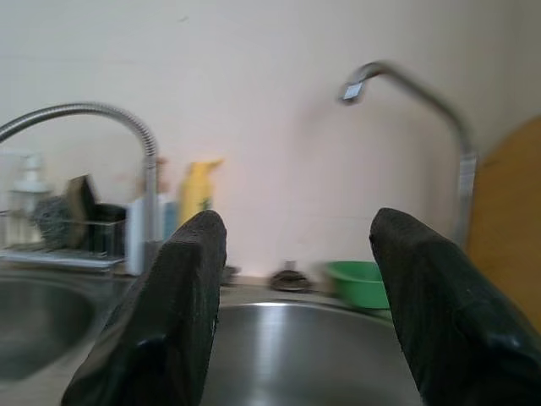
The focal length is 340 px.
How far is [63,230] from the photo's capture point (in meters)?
0.538

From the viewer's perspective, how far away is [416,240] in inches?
3.00

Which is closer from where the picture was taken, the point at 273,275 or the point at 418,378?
the point at 418,378

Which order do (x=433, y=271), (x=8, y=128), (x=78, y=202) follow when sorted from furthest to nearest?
1. (x=78, y=202)
2. (x=8, y=128)
3. (x=433, y=271)

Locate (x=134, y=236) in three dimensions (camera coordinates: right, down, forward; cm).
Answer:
(-21.4, 6.0, 53.8)

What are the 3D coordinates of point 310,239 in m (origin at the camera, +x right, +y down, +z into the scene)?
(0.068, 0.072, 0.596)

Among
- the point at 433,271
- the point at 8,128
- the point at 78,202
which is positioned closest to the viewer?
the point at 433,271

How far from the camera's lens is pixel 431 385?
0.068 metres

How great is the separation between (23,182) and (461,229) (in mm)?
702

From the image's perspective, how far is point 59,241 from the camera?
543mm

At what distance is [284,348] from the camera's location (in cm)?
46.5

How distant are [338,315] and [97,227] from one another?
39.0 centimetres

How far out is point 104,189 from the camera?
0.598 m

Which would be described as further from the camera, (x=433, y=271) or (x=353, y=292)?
(x=353, y=292)

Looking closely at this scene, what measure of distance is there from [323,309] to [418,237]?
42.9 centimetres

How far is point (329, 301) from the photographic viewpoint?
49.6 centimetres

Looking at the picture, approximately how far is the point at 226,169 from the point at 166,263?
533mm

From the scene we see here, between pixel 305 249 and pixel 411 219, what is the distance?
513 millimetres

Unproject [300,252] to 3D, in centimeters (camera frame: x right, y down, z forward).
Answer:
(5.1, 9.5, 59.6)

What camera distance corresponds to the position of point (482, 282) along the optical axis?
0.203 ft

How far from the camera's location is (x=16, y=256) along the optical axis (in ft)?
1.737

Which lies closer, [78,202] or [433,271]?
[433,271]

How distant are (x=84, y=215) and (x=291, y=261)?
1.115ft
